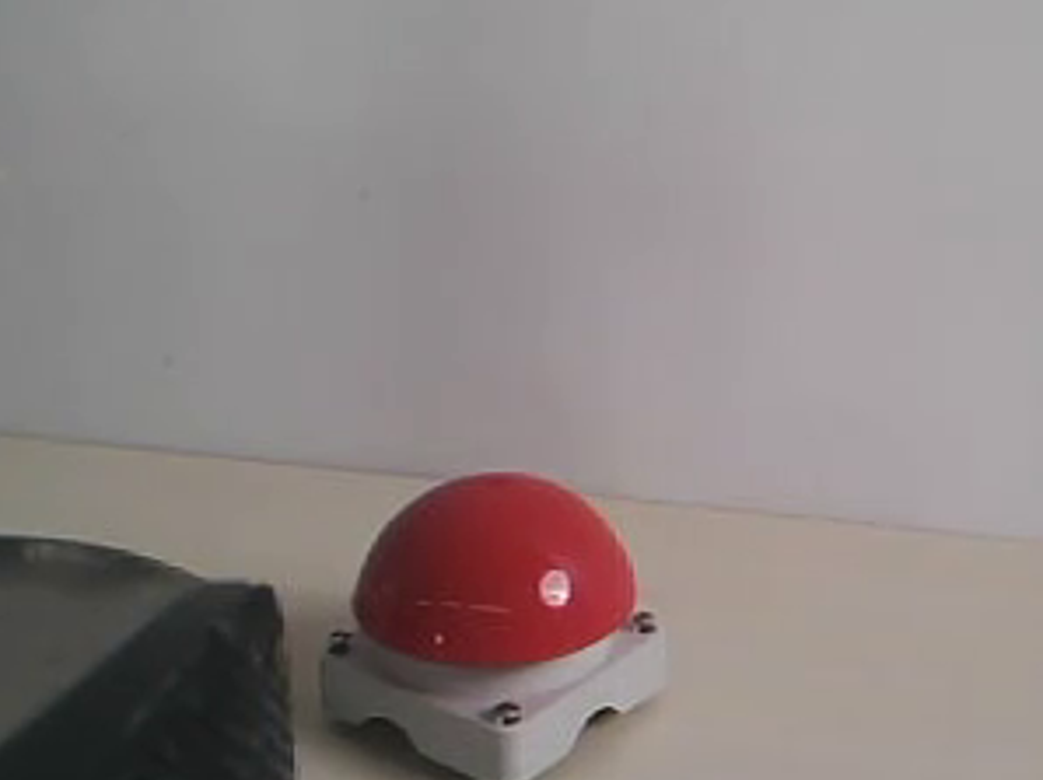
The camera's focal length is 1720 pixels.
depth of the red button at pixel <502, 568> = 0.53 m
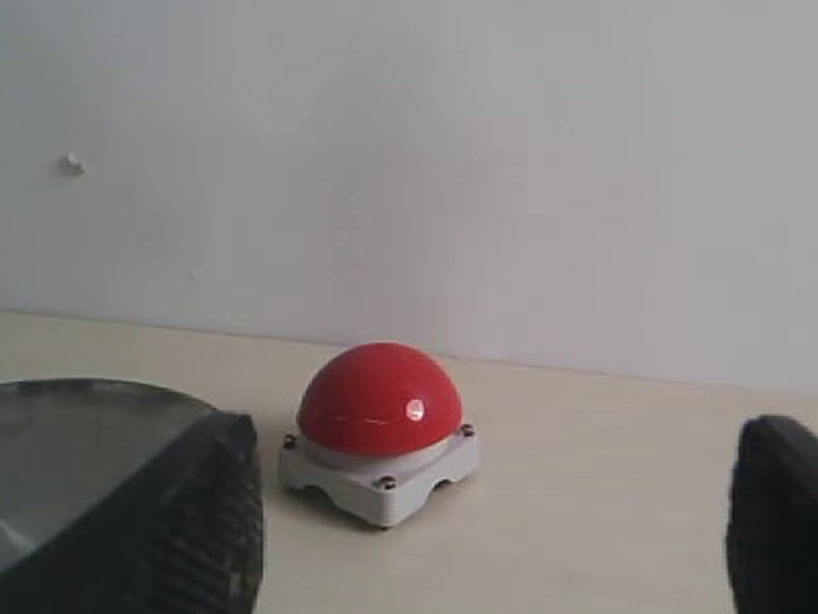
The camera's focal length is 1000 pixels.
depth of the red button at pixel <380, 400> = 0.53 m
